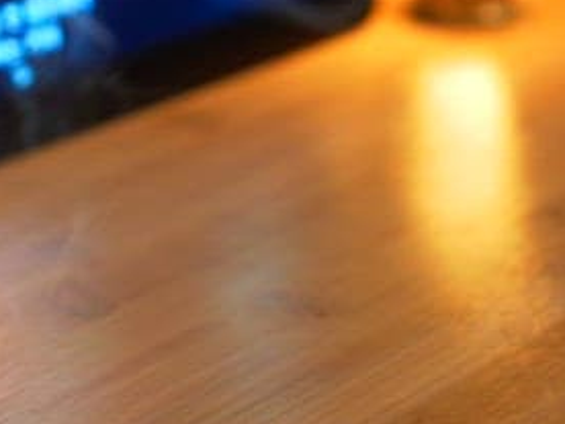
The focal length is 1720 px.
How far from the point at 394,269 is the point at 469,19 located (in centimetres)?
38

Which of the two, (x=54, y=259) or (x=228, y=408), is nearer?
(x=228, y=408)

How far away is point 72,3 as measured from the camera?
956mm

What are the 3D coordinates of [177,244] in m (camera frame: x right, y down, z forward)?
(-0.06, 0.02, 0.91)

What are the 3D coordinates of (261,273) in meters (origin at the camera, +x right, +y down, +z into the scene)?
(-0.01, 0.03, 0.87)

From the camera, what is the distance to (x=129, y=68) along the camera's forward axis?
989 mm

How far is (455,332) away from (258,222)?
164 mm

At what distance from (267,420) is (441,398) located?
77 millimetres

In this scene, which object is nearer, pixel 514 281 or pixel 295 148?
pixel 514 281

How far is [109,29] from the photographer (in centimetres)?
97

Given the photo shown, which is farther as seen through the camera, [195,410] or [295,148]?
[295,148]

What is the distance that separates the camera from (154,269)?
34.7 inches

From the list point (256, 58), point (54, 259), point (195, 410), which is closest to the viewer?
point (195, 410)

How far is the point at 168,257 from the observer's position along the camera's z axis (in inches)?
35.2

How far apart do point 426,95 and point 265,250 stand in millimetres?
250

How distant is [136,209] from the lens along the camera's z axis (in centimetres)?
95

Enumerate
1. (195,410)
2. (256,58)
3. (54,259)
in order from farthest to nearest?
(256,58)
(54,259)
(195,410)

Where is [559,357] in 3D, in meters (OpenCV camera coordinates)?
(0.13, 0.07, 0.78)

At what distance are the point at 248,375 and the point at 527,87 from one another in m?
0.41

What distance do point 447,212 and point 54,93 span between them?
227mm

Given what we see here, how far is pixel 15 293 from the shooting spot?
2.82ft

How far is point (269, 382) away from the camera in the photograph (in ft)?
2.53

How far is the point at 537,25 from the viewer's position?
1217 millimetres
